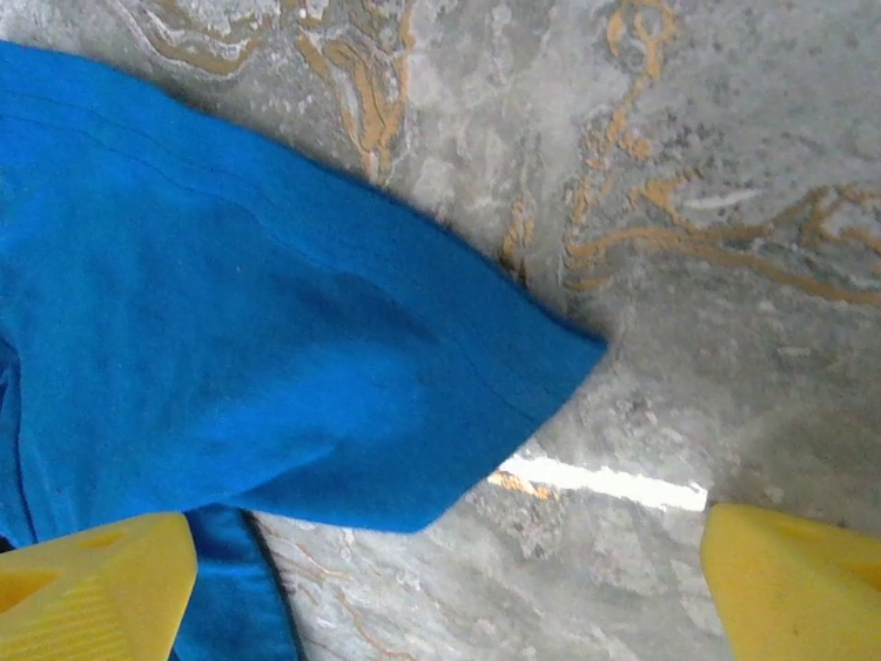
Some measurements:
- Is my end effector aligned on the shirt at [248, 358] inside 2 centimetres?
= no
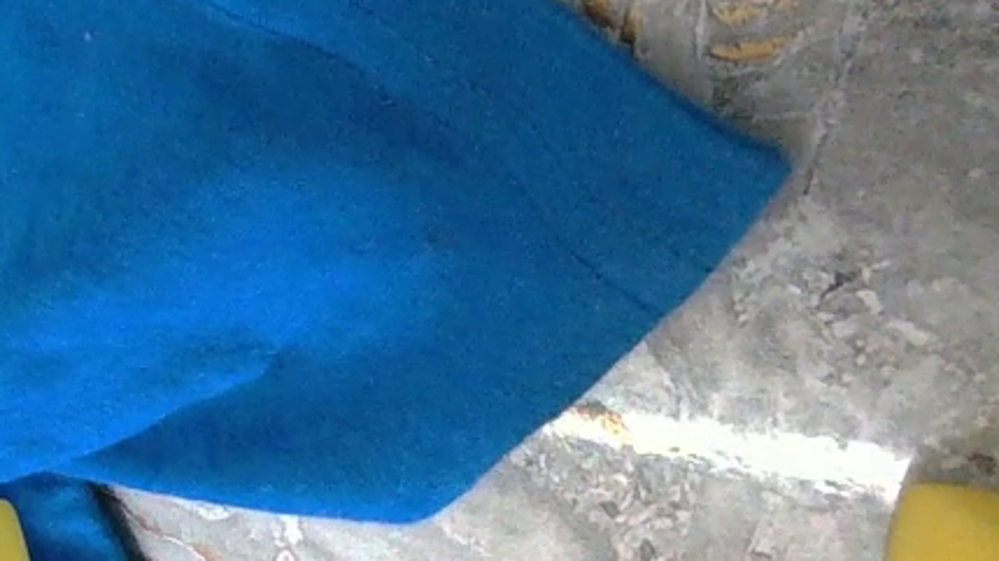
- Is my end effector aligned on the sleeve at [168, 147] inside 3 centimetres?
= no
